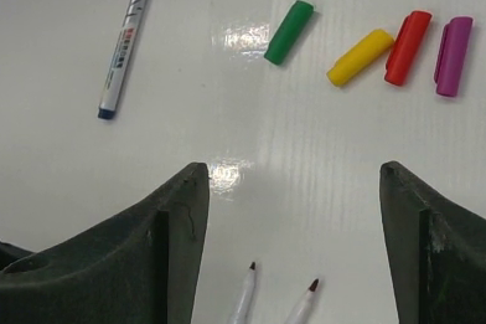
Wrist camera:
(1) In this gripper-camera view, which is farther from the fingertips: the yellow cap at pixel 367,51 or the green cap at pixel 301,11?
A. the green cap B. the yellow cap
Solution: A
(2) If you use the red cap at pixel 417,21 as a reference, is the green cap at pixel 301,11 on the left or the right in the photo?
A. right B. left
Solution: B
